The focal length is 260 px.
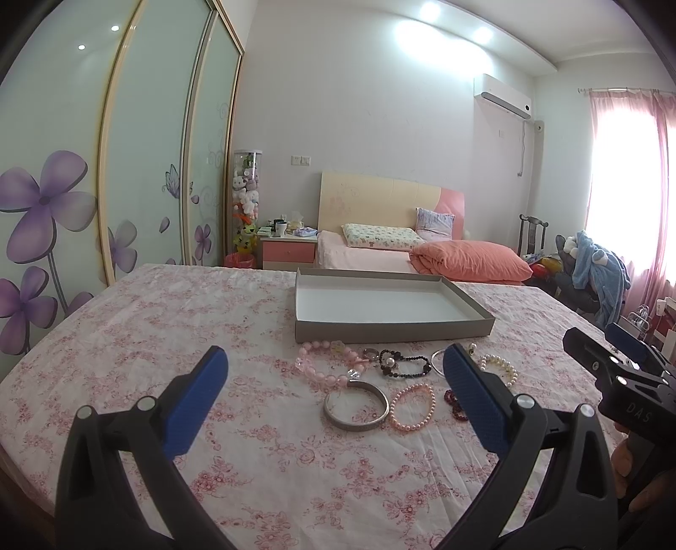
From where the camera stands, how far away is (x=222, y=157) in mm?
1968

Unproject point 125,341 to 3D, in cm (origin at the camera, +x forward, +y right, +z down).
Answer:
(26.6, -29.7, 9.2)

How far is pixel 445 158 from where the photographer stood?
230.5 centimetres

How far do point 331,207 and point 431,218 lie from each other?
3.075 ft

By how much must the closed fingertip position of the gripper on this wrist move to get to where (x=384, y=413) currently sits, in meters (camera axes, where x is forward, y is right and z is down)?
(0.095, 0.047, 0.099)

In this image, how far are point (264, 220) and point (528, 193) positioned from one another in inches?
125.08

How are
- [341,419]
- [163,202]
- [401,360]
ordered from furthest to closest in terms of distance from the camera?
[163,202]
[401,360]
[341,419]

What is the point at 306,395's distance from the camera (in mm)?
251

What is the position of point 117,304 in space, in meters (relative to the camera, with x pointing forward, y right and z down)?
(0.344, -0.399, 0.053)

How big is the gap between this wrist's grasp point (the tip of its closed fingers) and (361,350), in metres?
0.219

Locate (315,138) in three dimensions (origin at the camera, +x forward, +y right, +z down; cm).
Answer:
(213.4, -19.2, -125.1)

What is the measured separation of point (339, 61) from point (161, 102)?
1.782 metres

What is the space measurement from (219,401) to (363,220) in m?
2.266

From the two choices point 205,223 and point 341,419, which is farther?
point 205,223

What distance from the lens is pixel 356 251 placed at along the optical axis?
189.9 cm

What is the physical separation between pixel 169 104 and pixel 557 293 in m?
3.395

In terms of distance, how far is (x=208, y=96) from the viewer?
4.491 feet

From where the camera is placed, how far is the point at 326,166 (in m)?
2.237

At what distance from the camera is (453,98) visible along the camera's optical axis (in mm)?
2071

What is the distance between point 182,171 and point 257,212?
0.916 m

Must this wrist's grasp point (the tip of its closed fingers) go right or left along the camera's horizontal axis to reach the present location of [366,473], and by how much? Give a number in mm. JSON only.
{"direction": "right", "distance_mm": 24}

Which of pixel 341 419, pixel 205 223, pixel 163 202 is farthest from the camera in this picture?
pixel 205 223

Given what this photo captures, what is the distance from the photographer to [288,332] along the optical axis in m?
0.361

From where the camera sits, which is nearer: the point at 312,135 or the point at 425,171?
the point at 312,135

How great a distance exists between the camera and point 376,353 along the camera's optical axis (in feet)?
1.091

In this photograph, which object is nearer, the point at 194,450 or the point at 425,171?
the point at 194,450

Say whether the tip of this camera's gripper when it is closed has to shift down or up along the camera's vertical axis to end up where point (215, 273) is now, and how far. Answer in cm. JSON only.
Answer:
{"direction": "up", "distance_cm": 4.1}
